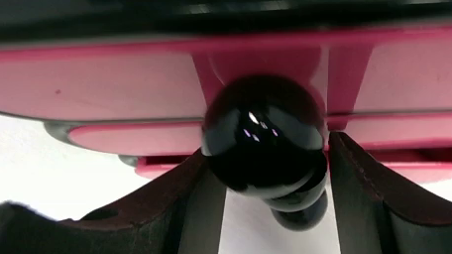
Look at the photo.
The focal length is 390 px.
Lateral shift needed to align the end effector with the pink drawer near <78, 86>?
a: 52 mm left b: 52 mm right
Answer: a: 52 mm left
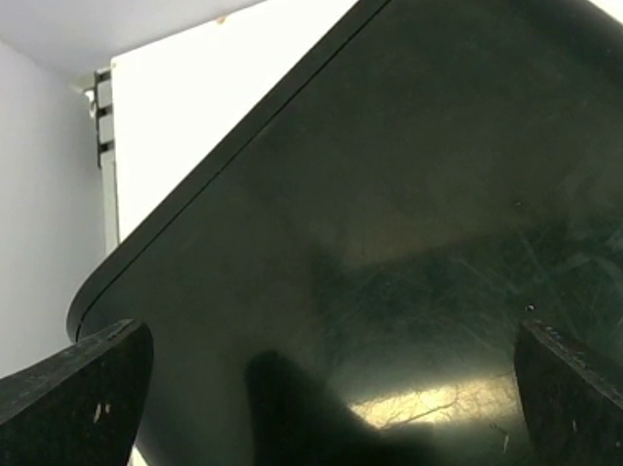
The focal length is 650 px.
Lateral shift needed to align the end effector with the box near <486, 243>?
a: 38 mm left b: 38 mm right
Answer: b: 38 mm right
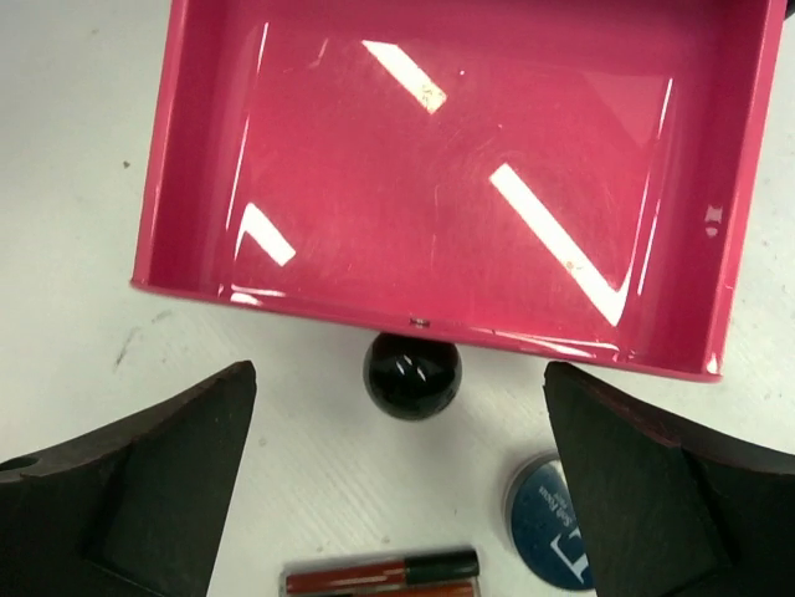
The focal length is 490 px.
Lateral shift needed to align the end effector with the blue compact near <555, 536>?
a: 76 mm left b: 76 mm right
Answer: b: 76 mm right
